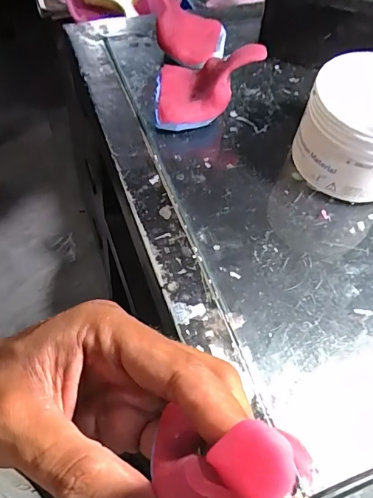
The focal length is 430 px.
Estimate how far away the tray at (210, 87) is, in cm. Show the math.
Endpoints: (156, 84), (266, 57)
Physical size ≈ 8.9 cm
Size in the image = sqrt((266 - 156)^2 + (84 - 57)^2) = 113 px
Distance = focal length * physical size / size in the image = 430 * 8.9 / 113 = 33.9 cm
